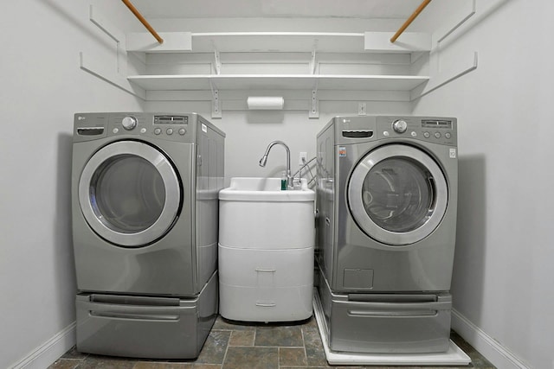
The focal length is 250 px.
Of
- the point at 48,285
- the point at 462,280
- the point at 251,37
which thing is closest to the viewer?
the point at 48,285

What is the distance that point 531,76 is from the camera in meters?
1.08

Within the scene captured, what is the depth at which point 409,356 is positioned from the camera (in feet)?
4.13

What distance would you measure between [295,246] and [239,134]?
1.12m

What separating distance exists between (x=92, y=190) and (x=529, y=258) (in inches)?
80.3

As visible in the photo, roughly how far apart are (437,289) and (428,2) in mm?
1602

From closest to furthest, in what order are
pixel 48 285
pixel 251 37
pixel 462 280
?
pixel 48 285, pixel 462 280, pixel 251 37

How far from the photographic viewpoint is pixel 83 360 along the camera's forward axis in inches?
48.4

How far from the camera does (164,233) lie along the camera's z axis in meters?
1.22

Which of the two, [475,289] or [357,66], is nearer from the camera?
[475,289]

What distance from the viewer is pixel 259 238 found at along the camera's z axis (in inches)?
57.7

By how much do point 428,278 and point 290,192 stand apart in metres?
0.84

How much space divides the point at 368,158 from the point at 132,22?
2.03 metres

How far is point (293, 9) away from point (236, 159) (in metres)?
1.28

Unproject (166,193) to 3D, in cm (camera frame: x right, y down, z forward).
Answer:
(-53, 4, 120)

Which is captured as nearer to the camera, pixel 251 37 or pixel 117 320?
pixel 117 320

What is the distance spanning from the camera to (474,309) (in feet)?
4.43

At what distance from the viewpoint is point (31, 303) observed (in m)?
1.12

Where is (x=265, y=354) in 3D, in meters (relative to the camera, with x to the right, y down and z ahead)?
(-0.06, 0.88, 1.28)

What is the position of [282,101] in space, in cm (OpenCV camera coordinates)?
(5, -67, 199)

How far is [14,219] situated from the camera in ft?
3.49

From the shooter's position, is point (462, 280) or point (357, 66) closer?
point (462, 280)

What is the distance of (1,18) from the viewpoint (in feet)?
3.33
